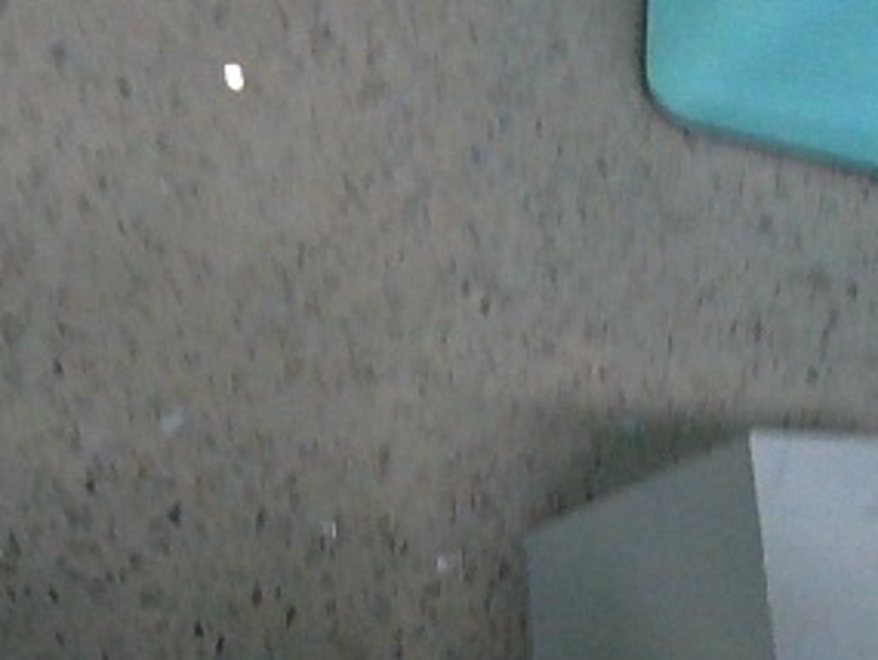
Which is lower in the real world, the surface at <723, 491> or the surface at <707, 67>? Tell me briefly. The surface at <707, 67> is lower.
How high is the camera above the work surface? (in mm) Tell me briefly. It's 219 mm up.
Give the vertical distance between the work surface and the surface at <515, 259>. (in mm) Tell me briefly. Its height is 0 mm.
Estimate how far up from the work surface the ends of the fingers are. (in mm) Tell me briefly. I'd estimate 122 mm.
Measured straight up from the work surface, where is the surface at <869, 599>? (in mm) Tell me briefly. Its height is 81 mm.
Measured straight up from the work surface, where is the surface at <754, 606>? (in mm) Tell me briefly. It's 77 mm up.
